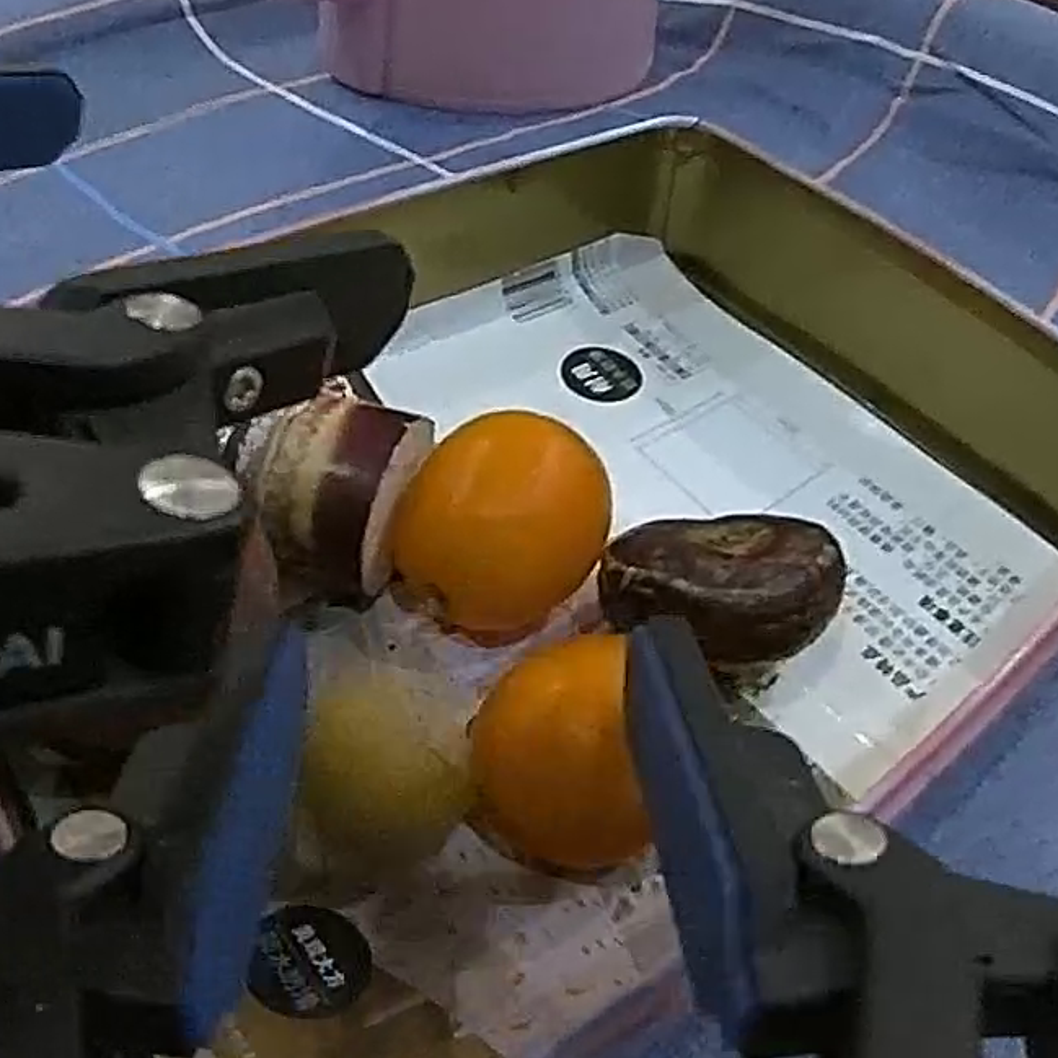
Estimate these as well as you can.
1. Would you say the bright orange located at (506,512) is wider than 7.8 centimetres?
(A) No
(B) Yes
(A)
2. what depth is the bright orange located at (506,512) at
(A) 3 centimetres
(B) 6 centimetres
(C) 9 centimetres
(D) 16 centimetres
(D)
